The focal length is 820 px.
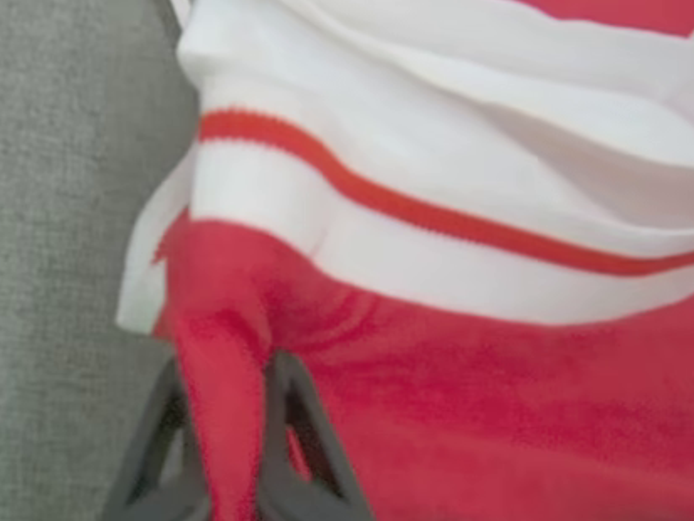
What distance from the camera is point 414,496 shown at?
0.147m

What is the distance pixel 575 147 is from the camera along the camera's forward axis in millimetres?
163

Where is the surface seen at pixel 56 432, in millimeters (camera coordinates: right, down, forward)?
(-49, 29, 132)

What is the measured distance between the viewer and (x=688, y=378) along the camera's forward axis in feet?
0.607

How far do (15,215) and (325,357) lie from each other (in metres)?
0.064

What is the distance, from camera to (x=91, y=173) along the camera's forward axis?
0.161 m

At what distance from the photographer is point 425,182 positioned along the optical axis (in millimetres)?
151

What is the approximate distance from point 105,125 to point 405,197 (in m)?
0.066

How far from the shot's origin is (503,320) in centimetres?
15.7

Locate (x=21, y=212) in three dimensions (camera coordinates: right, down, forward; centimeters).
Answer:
(-6.1, -0.9, 15.0)

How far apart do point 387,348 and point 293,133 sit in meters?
0.041

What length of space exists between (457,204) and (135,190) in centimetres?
6.3

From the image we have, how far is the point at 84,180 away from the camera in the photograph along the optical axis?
0.160 meters

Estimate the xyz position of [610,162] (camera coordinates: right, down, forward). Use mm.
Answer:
(49, -18, 164)

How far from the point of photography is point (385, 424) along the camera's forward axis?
150 millimetres

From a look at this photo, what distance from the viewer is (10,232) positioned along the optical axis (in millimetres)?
147
